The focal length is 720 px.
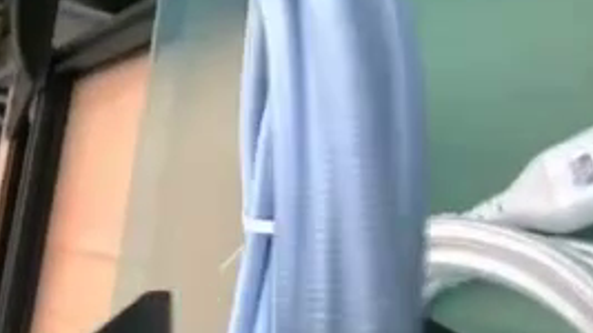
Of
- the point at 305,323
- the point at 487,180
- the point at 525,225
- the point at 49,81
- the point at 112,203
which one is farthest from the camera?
the point at 49,81

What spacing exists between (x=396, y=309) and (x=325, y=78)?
0.028 meters

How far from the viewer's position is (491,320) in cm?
18.2

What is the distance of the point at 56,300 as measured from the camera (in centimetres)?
44.8

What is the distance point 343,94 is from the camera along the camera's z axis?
0.280ft

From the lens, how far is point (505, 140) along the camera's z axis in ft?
0.629

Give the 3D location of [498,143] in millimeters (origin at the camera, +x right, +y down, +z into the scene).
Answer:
(50, -6, 194)

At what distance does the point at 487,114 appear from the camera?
0.648ft

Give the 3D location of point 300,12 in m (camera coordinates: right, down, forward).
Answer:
(0.000, -0.020, 0.094)

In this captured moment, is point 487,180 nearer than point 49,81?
Yes

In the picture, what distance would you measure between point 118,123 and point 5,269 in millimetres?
165

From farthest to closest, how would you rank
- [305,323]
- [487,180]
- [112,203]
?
[112,203], [487,180], [305,323]

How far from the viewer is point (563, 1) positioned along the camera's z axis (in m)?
0.187

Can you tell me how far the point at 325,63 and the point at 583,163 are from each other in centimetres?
9.2

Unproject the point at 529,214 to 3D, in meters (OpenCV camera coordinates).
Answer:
(0.049, 0.011, 0.163)

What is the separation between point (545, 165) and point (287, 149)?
0.093 meters

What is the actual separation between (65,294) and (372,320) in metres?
0.393

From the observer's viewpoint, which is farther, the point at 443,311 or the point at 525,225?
the point at 443,311

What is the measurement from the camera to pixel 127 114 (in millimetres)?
409

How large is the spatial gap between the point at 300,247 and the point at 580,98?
114 mm

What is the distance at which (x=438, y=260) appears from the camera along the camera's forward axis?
0.578ft

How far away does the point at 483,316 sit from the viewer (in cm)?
18.5
